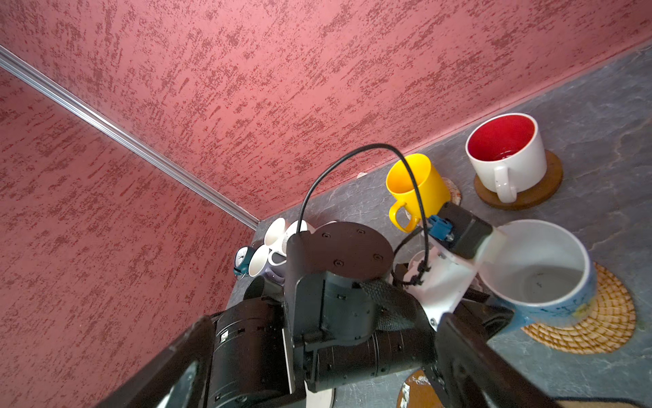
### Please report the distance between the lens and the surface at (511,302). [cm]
The depth is 21.3 centimeters.

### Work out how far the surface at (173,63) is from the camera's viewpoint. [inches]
Depth: 21.2 inches.

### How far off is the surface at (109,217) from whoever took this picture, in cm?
That's 69.0 centimeters.

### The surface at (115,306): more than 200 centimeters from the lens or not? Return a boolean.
False

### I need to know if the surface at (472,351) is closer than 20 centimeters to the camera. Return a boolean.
True

